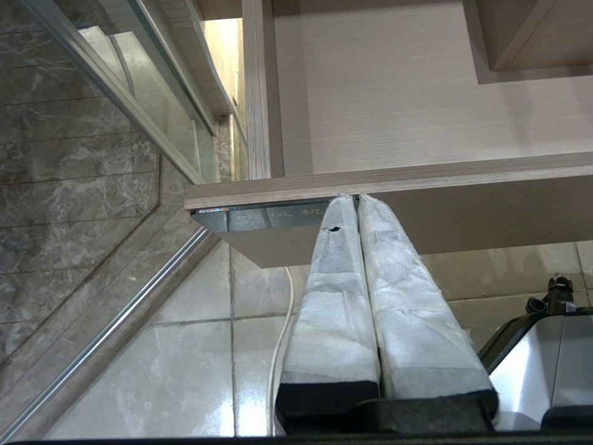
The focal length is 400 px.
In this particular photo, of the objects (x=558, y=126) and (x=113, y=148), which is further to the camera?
(x=113, y=148)

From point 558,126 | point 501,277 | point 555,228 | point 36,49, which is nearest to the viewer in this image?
point 555,228

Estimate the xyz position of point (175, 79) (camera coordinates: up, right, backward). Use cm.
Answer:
(16.9, -14.5, -47.9)

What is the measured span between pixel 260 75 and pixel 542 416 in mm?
392

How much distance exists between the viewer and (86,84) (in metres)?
0.68

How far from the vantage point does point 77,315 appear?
574 millimetres

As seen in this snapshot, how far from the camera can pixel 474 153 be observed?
400 mm

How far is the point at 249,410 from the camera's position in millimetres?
549

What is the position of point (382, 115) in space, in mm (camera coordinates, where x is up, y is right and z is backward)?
(112, 87, -415)

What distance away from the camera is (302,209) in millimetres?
211

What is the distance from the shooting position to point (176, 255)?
1.907ft

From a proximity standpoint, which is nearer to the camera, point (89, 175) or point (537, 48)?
point (537, 48)

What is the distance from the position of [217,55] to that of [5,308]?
0.46 metres

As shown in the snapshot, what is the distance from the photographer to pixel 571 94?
1.343 feet

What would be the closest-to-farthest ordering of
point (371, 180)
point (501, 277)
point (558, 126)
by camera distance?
point (371, 180)
point (558, 126)
point (501, 277)

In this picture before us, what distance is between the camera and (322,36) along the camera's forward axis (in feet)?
1.45

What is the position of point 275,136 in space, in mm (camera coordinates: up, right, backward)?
(72, -20, -340)

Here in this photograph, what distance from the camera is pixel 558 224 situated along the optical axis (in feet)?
0.95

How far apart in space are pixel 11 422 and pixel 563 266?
80.1cm

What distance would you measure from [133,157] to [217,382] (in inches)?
14.50

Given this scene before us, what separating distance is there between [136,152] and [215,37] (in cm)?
22.8

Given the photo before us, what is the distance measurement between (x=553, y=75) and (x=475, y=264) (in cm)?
28.5

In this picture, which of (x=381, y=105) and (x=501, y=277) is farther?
(x=501, y=277)
